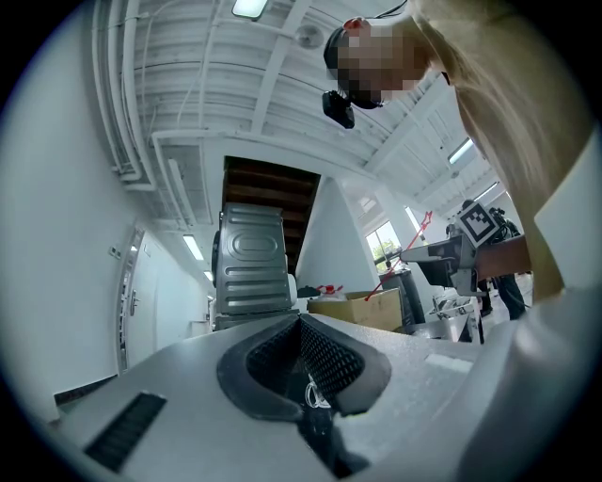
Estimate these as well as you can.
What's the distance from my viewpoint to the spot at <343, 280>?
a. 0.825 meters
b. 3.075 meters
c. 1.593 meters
c
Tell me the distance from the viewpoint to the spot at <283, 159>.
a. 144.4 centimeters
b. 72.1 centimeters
a
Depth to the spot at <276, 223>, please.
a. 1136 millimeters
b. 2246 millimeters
a
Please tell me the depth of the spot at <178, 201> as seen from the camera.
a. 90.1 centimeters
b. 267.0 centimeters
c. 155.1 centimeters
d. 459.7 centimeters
c
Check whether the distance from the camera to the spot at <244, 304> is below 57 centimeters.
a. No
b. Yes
a
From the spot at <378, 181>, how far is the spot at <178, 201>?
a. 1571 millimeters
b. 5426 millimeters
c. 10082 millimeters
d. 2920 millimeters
d
